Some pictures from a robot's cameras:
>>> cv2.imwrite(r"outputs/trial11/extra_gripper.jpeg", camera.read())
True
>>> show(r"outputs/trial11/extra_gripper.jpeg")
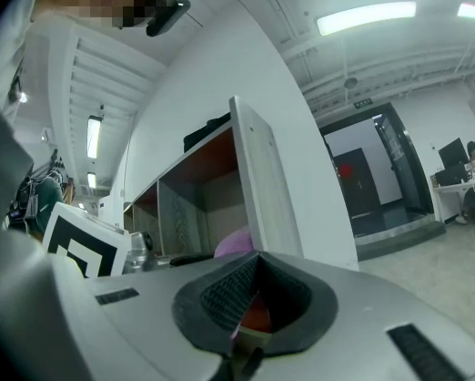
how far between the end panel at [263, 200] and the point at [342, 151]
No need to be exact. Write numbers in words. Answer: Three hundred forty-nine centimetres
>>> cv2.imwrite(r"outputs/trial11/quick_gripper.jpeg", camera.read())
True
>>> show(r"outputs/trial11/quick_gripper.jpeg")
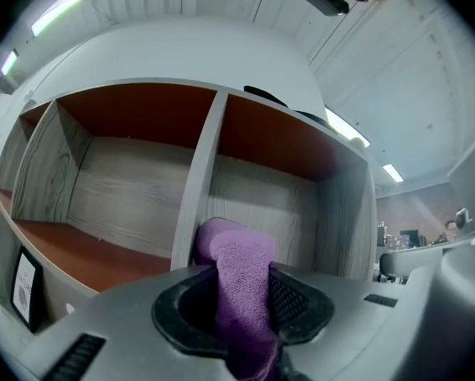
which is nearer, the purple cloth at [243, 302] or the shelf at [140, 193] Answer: The purple cloth
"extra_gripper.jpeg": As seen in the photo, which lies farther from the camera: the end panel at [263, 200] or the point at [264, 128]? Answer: The point at [264, 128]
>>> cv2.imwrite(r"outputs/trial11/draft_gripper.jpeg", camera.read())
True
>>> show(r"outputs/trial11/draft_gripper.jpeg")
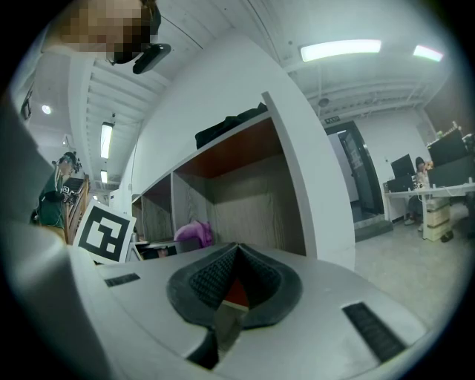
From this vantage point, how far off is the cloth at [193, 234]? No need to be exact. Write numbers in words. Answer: Twenty centimetres
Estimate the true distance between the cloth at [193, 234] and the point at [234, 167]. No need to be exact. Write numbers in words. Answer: Nineteen centimetres
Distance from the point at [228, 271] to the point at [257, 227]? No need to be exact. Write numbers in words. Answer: Twenty centimetres
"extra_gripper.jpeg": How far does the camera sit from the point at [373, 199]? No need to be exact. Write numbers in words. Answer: Two hundred twelve centimetres
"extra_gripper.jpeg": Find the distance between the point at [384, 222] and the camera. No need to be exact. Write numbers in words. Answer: One hundred eighty-four centimetres
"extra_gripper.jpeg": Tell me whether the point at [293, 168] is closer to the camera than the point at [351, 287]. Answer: Nope
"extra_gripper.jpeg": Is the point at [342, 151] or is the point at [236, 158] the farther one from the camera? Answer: The point at [342, 151]
